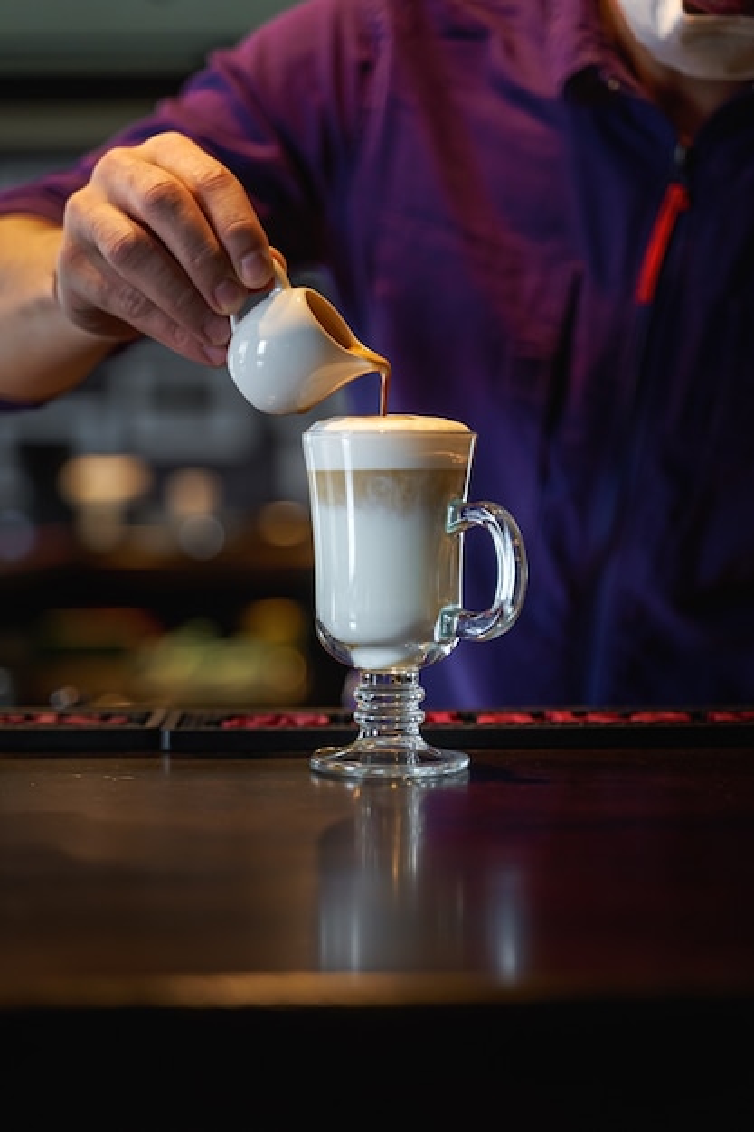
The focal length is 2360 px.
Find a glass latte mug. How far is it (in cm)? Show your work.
Position in the image: (398, 577)
Edge pixels: (398, 415), (398, 776)
Size in pixels = 776 − 415 = 361 px
Physical size ≈ 15.0 cm
Depth = focal length × physical size ÷ size in pixels = 2360 × 15.0 ÷ 361 = 98.1 cm
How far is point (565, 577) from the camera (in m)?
1.268
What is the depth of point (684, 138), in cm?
127.5
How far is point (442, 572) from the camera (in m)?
0.989
